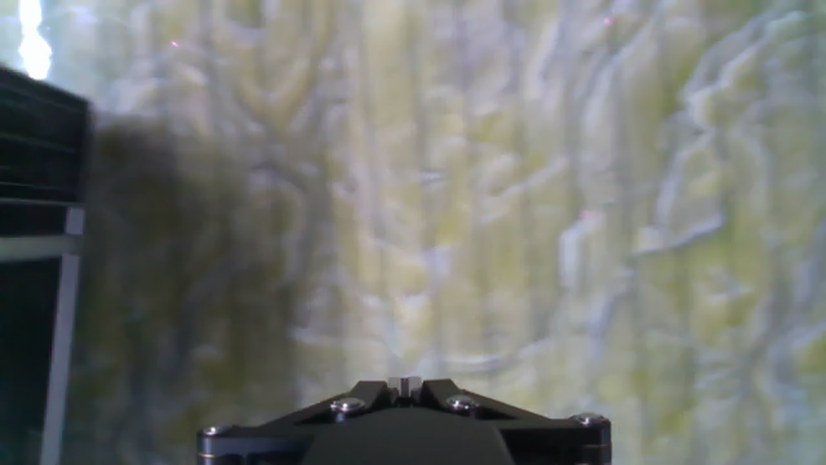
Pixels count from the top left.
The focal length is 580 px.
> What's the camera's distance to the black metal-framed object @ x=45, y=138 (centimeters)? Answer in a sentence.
It's about 37.2cm away.
